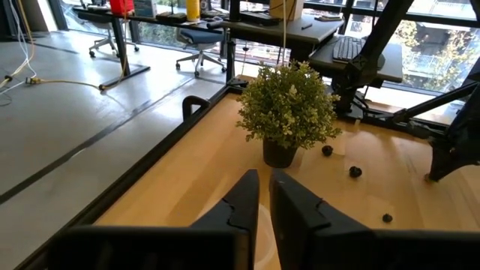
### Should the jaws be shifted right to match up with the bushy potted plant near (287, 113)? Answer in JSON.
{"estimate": true}

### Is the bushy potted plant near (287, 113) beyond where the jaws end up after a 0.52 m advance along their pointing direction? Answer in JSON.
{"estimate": false}

